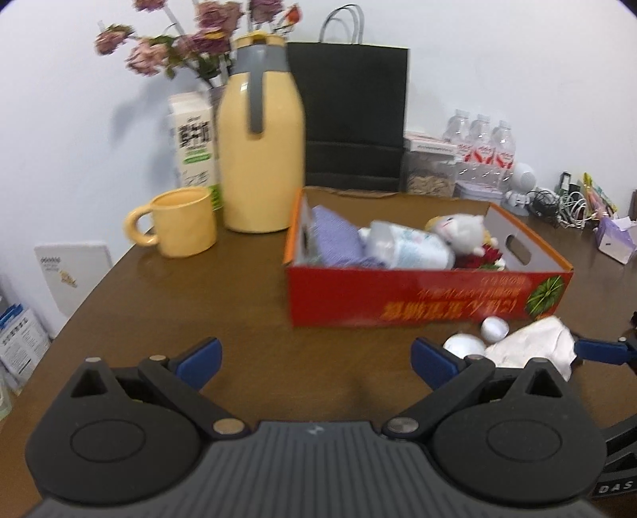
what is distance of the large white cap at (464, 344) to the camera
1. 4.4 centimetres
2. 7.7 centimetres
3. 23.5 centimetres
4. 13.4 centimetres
3
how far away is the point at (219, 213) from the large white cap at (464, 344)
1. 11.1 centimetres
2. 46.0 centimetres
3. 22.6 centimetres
2
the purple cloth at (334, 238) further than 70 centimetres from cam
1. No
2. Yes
1
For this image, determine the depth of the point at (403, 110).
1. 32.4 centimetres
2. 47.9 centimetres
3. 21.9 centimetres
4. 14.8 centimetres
2
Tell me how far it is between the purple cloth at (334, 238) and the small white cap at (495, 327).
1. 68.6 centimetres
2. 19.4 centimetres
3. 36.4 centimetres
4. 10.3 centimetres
2
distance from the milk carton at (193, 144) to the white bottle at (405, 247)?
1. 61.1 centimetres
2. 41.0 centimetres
2
